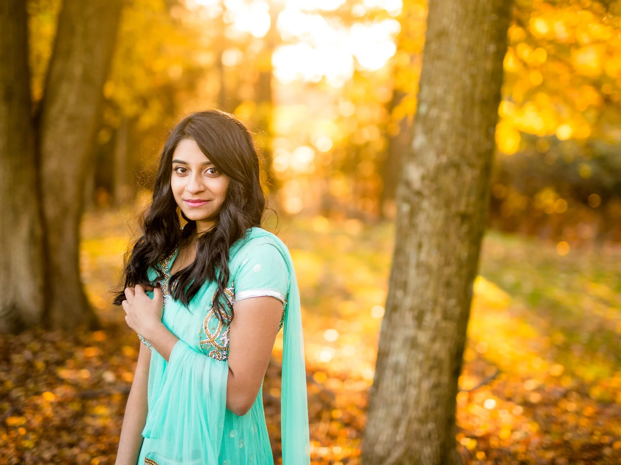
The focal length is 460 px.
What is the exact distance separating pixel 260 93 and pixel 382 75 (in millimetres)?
9849

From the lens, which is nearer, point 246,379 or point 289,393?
point 246,379

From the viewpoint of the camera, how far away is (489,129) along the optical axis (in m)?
2.82

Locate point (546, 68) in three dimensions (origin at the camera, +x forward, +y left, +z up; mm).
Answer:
(5057, -2560, 1777)

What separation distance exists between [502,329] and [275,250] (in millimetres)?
6938

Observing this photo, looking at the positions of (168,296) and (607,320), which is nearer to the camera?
(168,296)

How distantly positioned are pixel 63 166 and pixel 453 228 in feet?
12.7

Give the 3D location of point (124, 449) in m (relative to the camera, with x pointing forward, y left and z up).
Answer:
(1.82, 0.74, -0.87)

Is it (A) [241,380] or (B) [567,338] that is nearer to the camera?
(A) [241,380]

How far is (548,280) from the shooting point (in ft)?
34.8

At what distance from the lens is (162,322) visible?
177 centimetres

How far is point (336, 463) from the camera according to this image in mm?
3551

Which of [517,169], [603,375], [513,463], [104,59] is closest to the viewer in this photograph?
[513,463]

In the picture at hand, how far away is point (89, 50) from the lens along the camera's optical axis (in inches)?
180

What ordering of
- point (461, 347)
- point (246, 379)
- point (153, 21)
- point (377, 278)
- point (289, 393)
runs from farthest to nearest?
point (377, 278) → point (153, 21) → point (461, 347) → point (289, 393) → point (246, 379)

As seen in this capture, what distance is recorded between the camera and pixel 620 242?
1521 centimetres

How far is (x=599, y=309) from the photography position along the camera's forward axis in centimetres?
885

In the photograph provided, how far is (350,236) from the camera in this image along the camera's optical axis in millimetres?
15176

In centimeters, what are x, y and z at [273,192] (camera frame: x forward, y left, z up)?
(1056, 86, 92)

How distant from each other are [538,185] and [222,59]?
1169 centimetres

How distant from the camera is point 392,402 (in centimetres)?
305

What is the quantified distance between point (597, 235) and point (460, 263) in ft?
47.7

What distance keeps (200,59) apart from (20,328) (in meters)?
13.4
